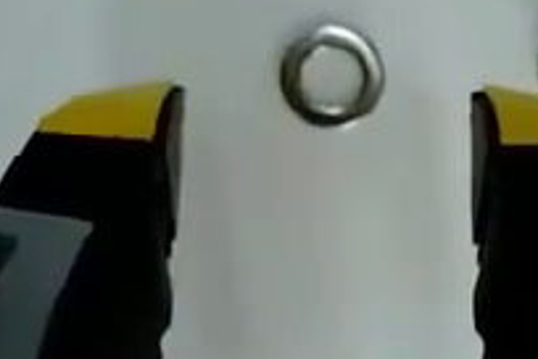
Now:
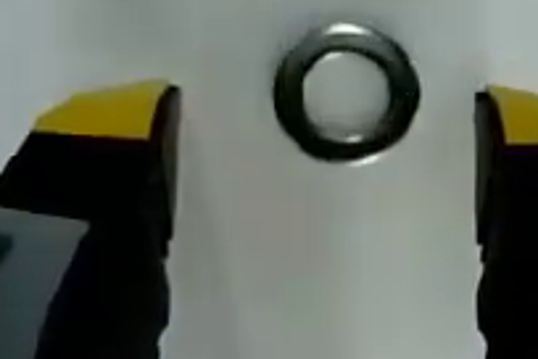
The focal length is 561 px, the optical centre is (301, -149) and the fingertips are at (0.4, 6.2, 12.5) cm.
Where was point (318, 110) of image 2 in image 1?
[310, 88]
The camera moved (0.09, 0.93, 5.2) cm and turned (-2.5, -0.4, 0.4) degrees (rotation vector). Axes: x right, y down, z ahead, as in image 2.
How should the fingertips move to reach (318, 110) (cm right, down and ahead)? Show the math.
Same point in image 1: (310, 88)
Lens distortion: large, but it has little effect on this depth
With the camera's turn undone = (310, 88) rotated by (2.5, 0.4, -0.4) degrees = (315, 60)
Shift in y = 60 - 110 = -50 px
Pixels from centre = 60 - (-149) = 209 px
Depth = (focal length * move down - pixels from centre * move ahead) / shift = (561 * 0.93 - 209 * 5.2) / (-50) = (521.73 - 1086.8) / (-50) = -565.07 / (-50) = 11.3 cm
Right of the camera: about 0.4 cm
Down from the camera: about 5.7 cm
Offset = (right, down, depth) - fingertips = (0.4, 5.7, 11.3) - (0.4, 6.2, 12.5) = (0.0, -0.5, -1.2) cm
Is that point where the fingertips would close? yes
